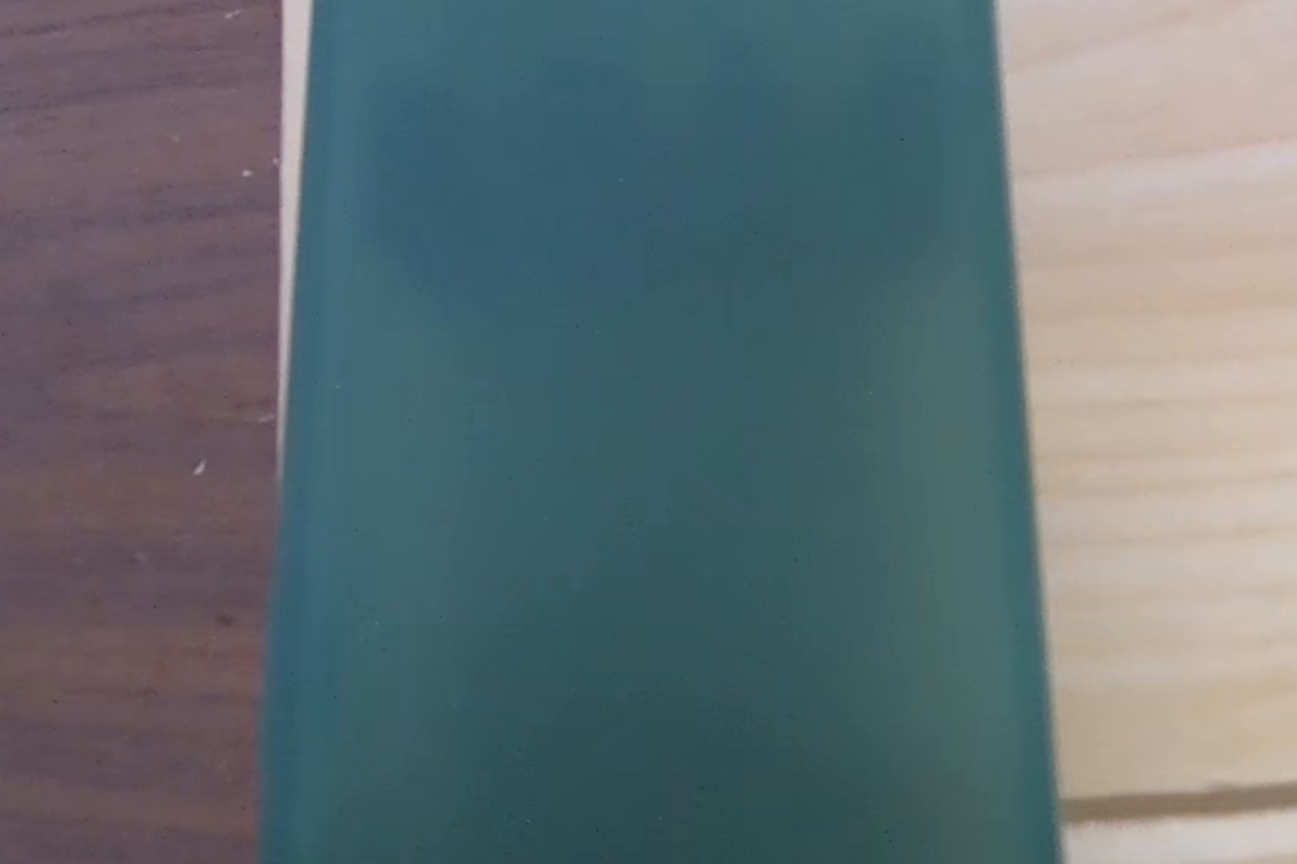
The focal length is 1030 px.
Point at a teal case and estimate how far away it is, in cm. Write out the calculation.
Location: (607, 142)
Endpoints: (283, 500), (1030, 500)
Size in pixels = 1030 - 283 = 747 px
True size ≈ 6.7 cm
Depth = focal length × true size / size in pixels = 1030 × 6.7 / 747 = 9.2 cm
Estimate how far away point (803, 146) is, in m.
0.098
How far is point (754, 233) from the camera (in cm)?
9.7
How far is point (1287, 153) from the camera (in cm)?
13.7
